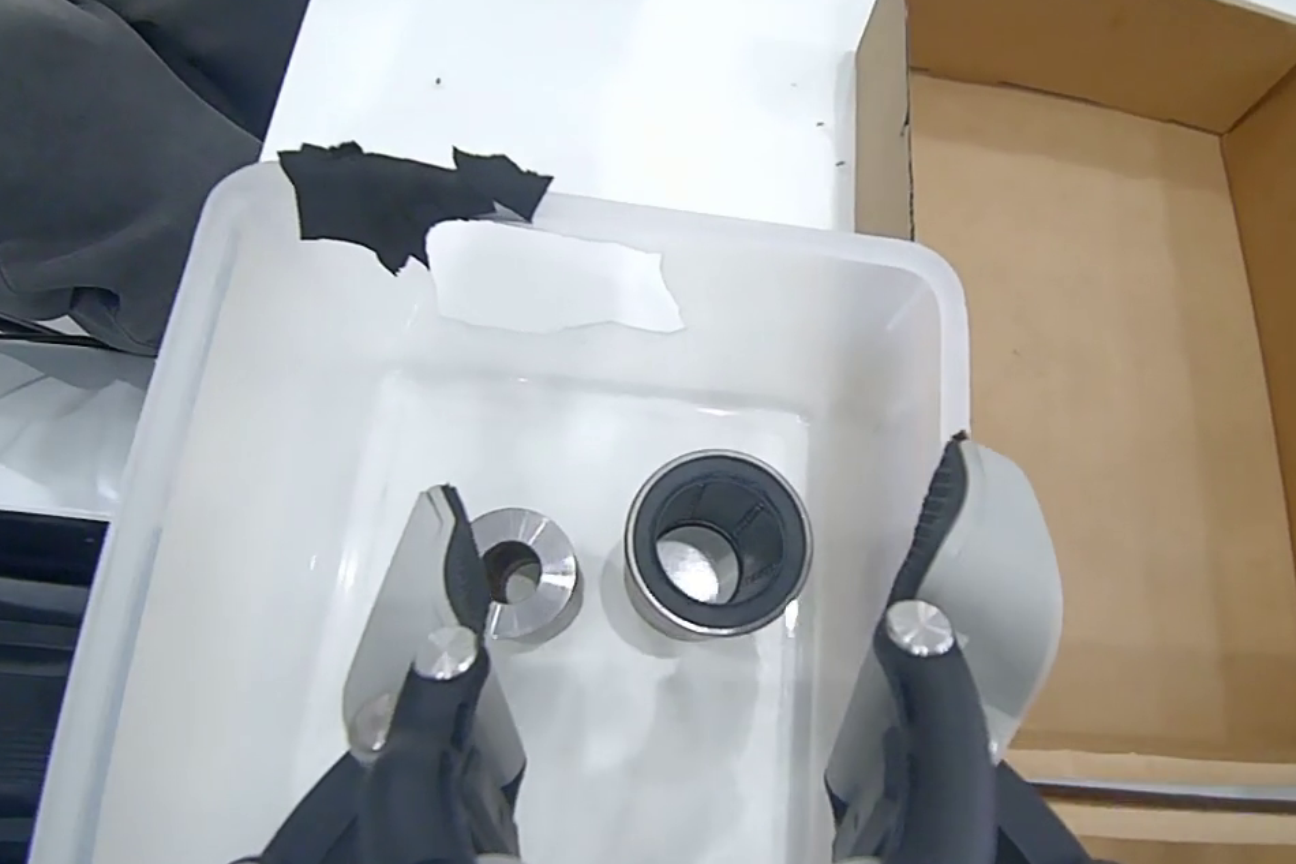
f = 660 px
**Question:** Suppose the arm on whichever side of the frame is closer handles the box @ (1225, 324). Is that the right-side arm?
A) yes
B) no
**Answer:** A)

**Question:** Swinging the camera to the right, is the box @ (1225, 324) lost from view earlier or later than the middle of the current shot?
A) earlier
B) later
**Answer:** B)

